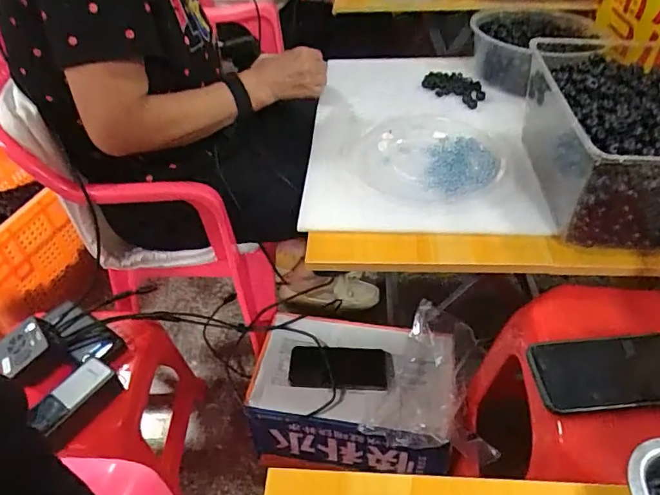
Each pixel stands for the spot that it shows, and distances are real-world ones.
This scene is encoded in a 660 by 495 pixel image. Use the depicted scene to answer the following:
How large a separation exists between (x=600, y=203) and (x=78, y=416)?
718mm

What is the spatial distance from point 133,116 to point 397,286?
0.769 m

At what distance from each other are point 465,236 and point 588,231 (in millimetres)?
143

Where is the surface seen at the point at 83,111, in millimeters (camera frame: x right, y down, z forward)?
(-336, -186, 681)

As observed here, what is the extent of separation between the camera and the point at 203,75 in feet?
2.500

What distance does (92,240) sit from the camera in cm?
81.0

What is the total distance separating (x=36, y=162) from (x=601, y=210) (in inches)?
29.13

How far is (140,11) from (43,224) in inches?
25.89

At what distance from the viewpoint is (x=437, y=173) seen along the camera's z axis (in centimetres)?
72.1

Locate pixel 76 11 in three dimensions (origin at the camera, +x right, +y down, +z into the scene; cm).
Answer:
(-31.3, -29.1, 61.6)

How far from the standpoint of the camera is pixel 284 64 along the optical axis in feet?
2.736

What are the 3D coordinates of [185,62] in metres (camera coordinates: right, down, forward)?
(-0.213, -0.272, 0.736)

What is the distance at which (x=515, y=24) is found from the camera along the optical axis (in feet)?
3.200

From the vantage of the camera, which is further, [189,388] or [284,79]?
[189,388]

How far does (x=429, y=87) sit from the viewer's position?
36.60 inches

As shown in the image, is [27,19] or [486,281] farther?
[486,281]

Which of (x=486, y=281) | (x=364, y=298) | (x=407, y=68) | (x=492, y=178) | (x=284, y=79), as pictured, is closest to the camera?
(x=492, y=178)

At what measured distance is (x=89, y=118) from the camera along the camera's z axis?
0.688m

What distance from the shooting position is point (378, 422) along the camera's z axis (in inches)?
30.42

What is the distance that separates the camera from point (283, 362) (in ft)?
2.878

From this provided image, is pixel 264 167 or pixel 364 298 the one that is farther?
pixel 364 298

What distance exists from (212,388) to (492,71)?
83.3 centimetres

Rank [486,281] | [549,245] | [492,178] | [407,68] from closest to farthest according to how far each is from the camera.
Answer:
[549,245]
[492,178]
[486,281]
[407,68]
